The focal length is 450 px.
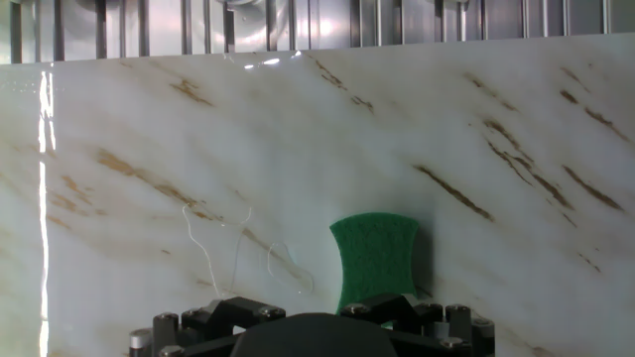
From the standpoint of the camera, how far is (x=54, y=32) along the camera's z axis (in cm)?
42.3

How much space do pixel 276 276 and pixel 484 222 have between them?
0.671ft

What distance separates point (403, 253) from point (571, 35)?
0.266m

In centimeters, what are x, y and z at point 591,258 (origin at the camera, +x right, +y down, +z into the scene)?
(25.9, 8.0, 42.9)

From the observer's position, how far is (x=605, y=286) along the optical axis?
429 mm

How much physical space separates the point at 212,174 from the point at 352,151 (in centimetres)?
13.4

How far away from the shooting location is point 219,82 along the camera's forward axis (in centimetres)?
42.4

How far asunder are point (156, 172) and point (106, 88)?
0.091 m

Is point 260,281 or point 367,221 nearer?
point 367,221

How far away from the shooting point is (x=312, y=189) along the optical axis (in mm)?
425

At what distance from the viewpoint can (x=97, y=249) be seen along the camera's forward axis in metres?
0.423

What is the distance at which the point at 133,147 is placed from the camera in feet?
1.387

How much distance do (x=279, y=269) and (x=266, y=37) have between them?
0.725 ft

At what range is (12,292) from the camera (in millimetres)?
421

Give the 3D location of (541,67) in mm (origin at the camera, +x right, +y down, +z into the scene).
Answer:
(210, -101, 428)

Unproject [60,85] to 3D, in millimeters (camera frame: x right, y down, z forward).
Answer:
(-244, -83, 422)

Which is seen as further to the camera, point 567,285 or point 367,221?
point 567,285

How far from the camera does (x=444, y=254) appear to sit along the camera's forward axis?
427mm

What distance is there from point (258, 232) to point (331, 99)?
5.68 inches

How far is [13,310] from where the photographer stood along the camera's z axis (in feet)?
1.382
